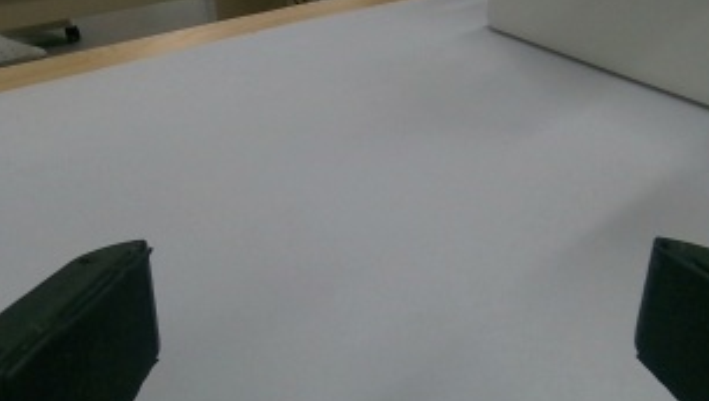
1. Say whether the spot at pixel <460, 113> sits closer to the lens than the spot at pixel <306, 61> does. Answer yes or no.
Yes.
2. Check which of the spot at pixel <320, 273> and the spot at pixel <276, 43> is farther from the camera.
spot at pixel <276, 43>
3. Need the farther of the spot at pixel <616, 19> and the spot at pixel <59, 157> from the camera.
spot at pixel <616, 19>
4. Estimate depth: the spot at pixel <320, 320>. Give it in centimeters. Just the number.
20.0
5. How far do you reckon the spot at pixel <616, 19> is from the spot at pixel <276, 43>, in centimeters? Just the number.
26.4
6. Please determine how far apart the spot at pixel <460, 113> and the spot at pixel <320, 273> are. Give it in centimeters. Just the number.
17.8
